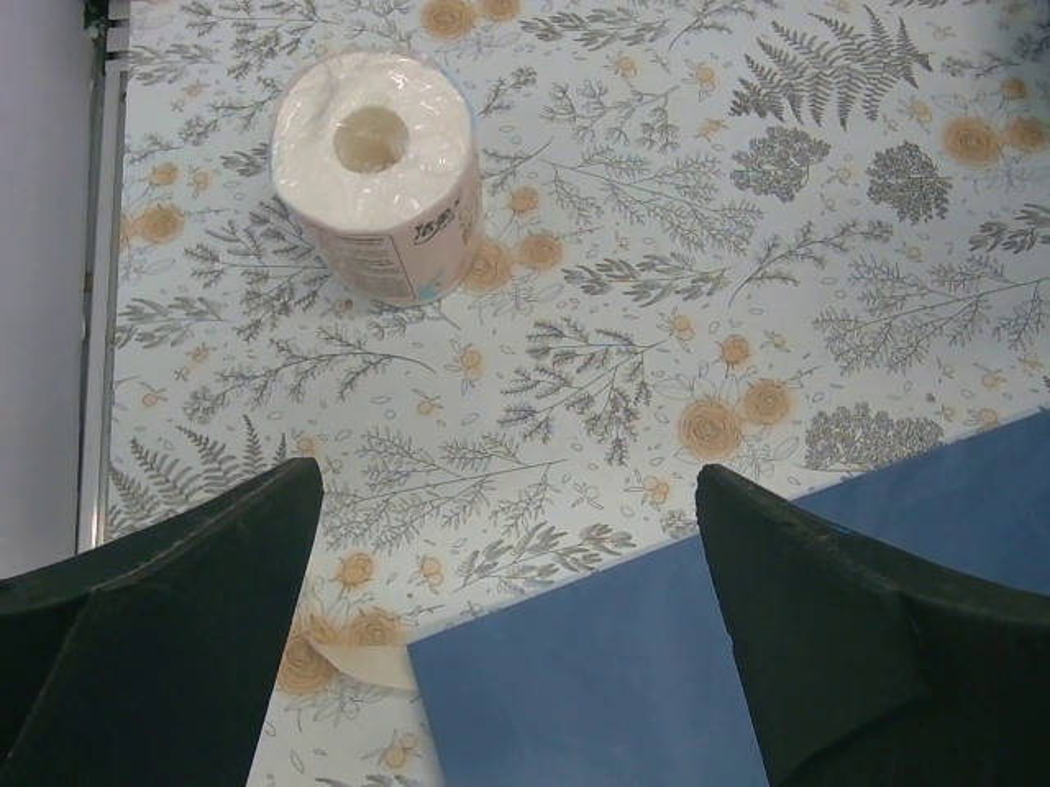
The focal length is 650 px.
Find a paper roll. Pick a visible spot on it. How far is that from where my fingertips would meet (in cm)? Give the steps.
Where the fingertips would meet: at (506, 477), depth ≈ 14.9 cm
Paper roll: at (373, 148), depth ≈ 33.9 cm
Ahead = object depth - fingertip depth = 33.9 - 14.9 = 19.0 cm
Right of the fingertips ≈ -7.2 cm
Down from the fingertips ≈ -15.1 cm
Distance = √(ahead² + right² + down²) = √(19.0² + (-7.2)² + (-15.1)²) = 25.3 cm
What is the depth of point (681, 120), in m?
0.46
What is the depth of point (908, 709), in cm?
7.0
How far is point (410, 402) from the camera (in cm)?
40.8
